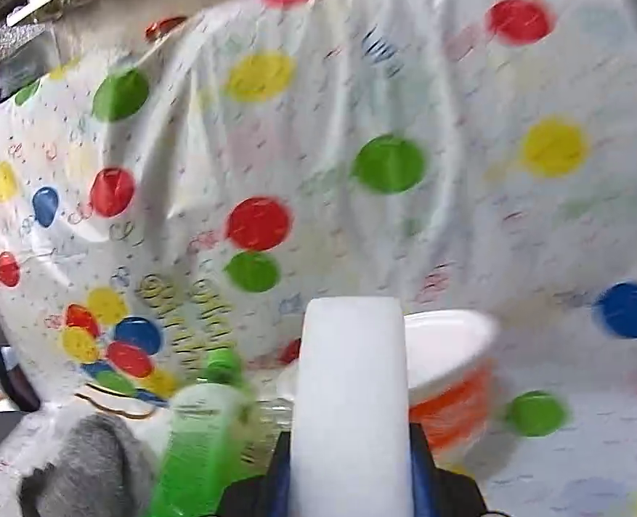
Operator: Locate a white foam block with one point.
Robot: (351, 472)
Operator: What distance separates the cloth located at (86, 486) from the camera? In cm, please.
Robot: Approximately 22.4 cm.
